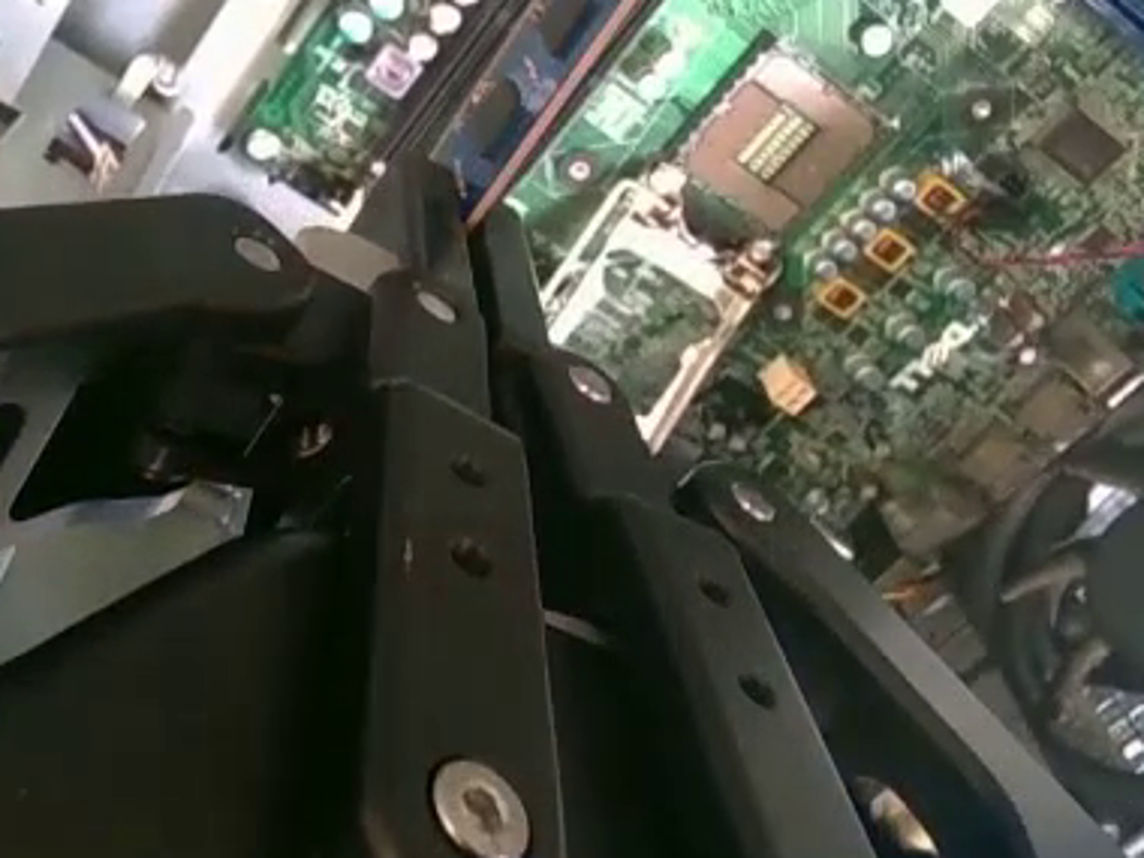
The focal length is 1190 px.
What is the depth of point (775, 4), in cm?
29.8
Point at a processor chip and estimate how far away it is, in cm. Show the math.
Position in the image: (772, 152)
Endpoints: (732, 206), (826, 85)
Size in pixels = √((826 − 732)² + (206 − 85)²) = 153 px
True size ≈ 3.9 cm
Distance from the camera = focal length × true size / size in pixels = 1190 × 3.9 / 153 = 30.3 cm
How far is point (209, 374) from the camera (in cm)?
10.5
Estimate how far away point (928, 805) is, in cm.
8.9
